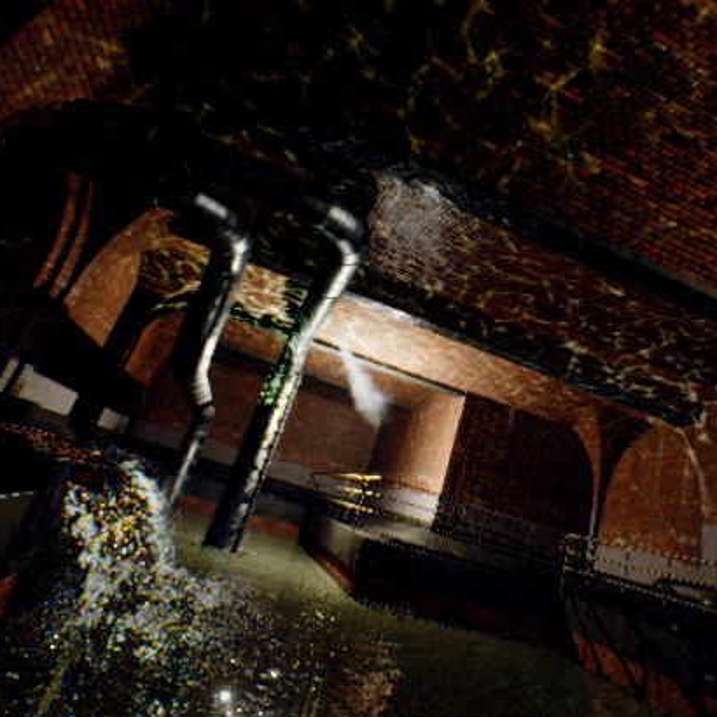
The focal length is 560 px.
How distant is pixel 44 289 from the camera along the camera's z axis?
9.72 metres

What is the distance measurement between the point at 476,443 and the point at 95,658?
424 inches

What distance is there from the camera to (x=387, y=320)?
13.6m

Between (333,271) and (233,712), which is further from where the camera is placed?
(233,712)

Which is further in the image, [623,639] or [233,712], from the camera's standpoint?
[233,712]

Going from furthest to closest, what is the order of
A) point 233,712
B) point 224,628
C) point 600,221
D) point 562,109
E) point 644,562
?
point 224,628 → point 233,712 → point 644,562 → point 600,221 → point 562,109

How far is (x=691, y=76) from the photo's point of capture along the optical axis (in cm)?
435

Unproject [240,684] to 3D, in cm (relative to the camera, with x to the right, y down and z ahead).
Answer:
(-310, 896, 1752)

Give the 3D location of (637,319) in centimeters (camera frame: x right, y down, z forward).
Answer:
(489, -69, 918)

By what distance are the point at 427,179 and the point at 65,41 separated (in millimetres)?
3918

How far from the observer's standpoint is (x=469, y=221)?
761cm

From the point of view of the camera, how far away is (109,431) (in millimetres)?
18336

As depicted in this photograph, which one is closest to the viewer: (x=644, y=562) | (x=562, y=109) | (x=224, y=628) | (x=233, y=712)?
(x=562, y=109)

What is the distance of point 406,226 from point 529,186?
2811 mm

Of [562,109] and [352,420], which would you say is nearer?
[562,109]

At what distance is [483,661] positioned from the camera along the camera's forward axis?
13.1m

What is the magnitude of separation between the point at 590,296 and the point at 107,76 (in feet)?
24.5

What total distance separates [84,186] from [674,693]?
12925 mm

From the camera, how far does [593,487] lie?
16.7m

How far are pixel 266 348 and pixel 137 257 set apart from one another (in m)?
6.87

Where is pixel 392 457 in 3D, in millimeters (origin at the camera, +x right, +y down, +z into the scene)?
(1454, 3660, 22089)

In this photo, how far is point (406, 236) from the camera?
9119mm

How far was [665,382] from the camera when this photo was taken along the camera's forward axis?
444 inches
